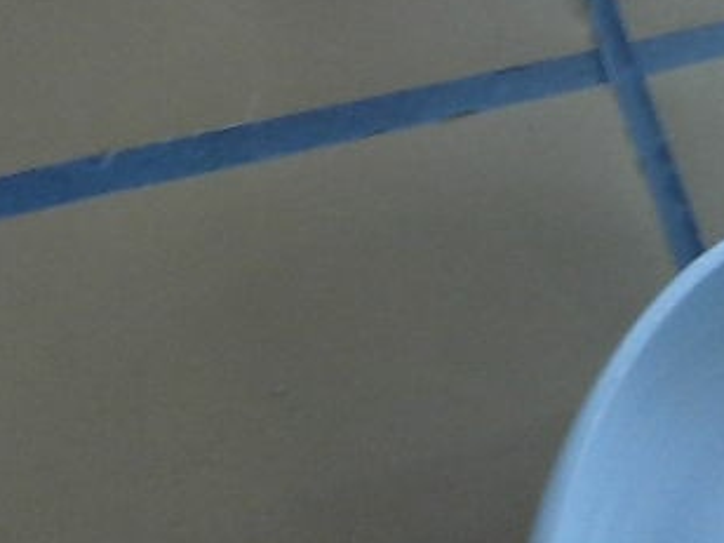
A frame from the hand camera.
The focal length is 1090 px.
Question: Does the gap between the lens and point 62,276 exceed 0.2 m? Yes or no?
Answer: yes

Question: I want to know how far point 562,5 is from the camera. I need it in m. Leave out the unit.
Answer: 0.311

Question: Estimate, in the real 3D scene, the distance from point 421,266 to point 271,367. I need it in m. Leave out the unit.
Answer: 0.046

